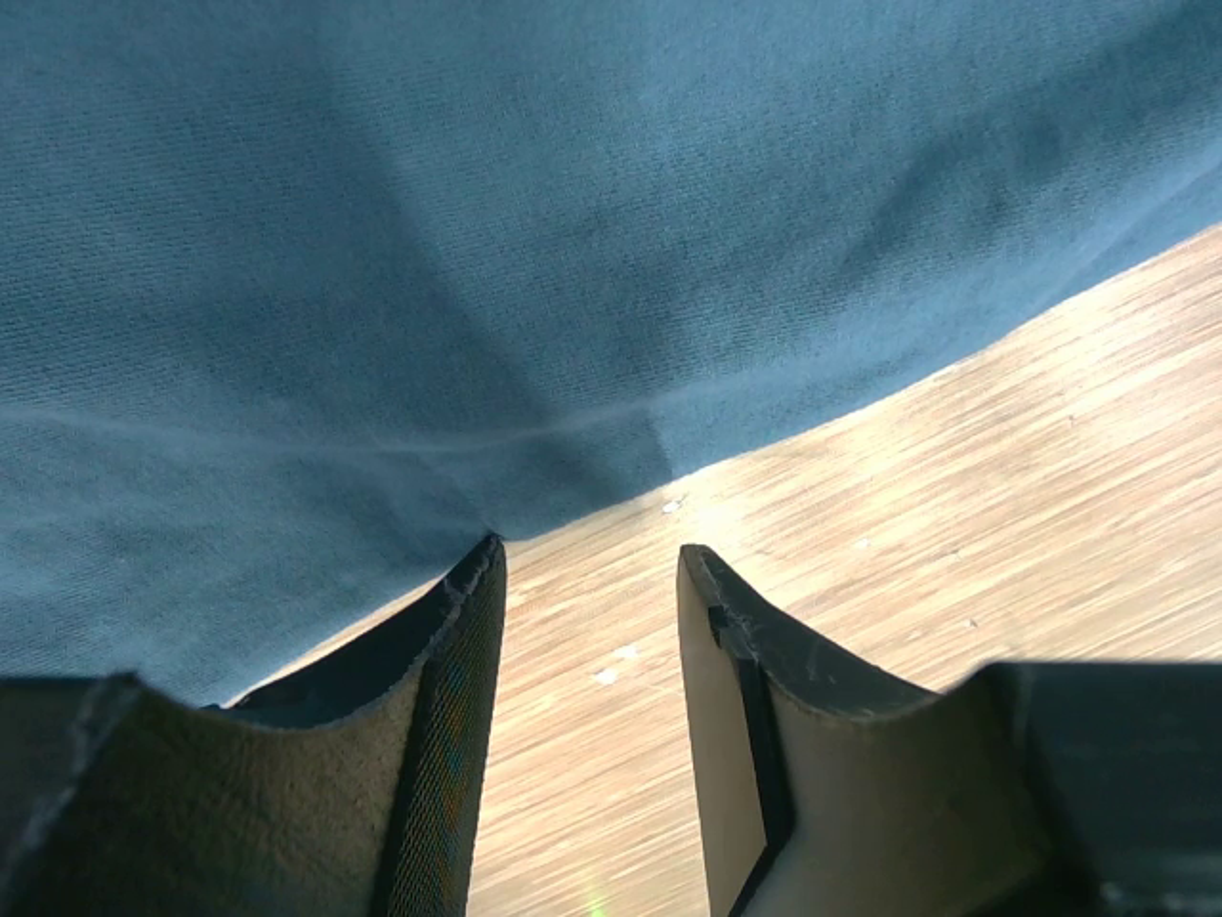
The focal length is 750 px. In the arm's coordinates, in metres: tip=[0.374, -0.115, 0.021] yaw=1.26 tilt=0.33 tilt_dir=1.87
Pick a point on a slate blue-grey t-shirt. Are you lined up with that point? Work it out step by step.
Slate blue-grey t-shirt: at (573, 230)
Where the gripper would land: (582, 518)
Gap right in the picture ≈ -0.002 m
Gap up in the picture ≈ 0.065 m
Picture right, in the arm's axes = (cos(yaw), sin(yaw)) = (cos(1.26), sin(1.26)) = (0.306, 0.952)
Picture up, in the arm's axes = (-sin(yaw), cos(yaw)) = (-0.952, 0.306)
Move = gap right × picture right + gap up × picture up = -0.002 × (0.306, 0.952) + 0.065 × (-0.952, 0.306) = (-0.062, 0.018) m
Goal = tip + move = (0.374, -0.115) + (-0.062, 0.018) = (0.312, -0.097) m
Distance to move = √((-0.062)² + 0.018²) = 0.065 m
Lined up (within 0.02 m)? 0.065 ≥ 0.02, so no
